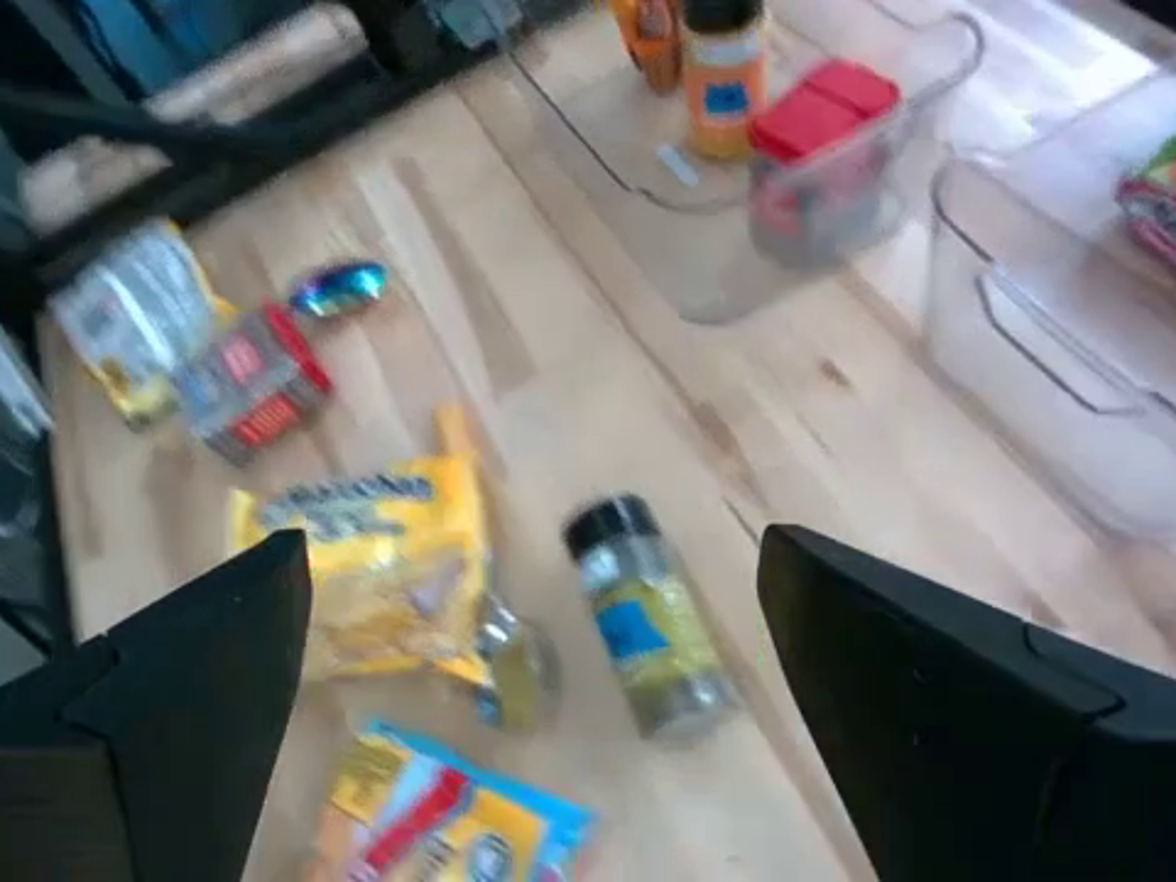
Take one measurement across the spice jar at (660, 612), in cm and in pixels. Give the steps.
Actual size ≈ 4.1 cm
Opposite edges: (603, 636), (691, 599)
Size in the image = sqrt((691 - 603)^2 + (636 - 599)^2) = 95 px
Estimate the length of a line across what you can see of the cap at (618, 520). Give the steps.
Actual size ≈ 4.2 cm
Opposite edges: (563, 537), (650, 511)
Size in the image = sqrt((650 - 563)^2 + (537 - 511)^2) = 91 px
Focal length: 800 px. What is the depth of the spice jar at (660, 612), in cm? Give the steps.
Distance from the camera = focal length * actual size / size in the image = 800 * 4.1 / 95 = 34.5 cm
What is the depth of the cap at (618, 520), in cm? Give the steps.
Distance from the camera = focal length * actual size / size in the image = 800 * 4.2 / 91 = 36.9 cm
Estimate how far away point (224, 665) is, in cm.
7.8
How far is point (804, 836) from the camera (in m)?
0.323
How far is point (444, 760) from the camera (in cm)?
35.4
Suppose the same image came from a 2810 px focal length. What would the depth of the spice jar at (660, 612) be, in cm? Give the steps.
Distance from the camera = focal length * actual size / size in the image = 2810 * 4.1 / 95 = 121.3 cm
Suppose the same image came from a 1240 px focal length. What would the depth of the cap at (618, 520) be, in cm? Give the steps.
Distance from the camera = focal length * actual size / size in the image = 1240 * 4.2 / 91 = 57.2 cm
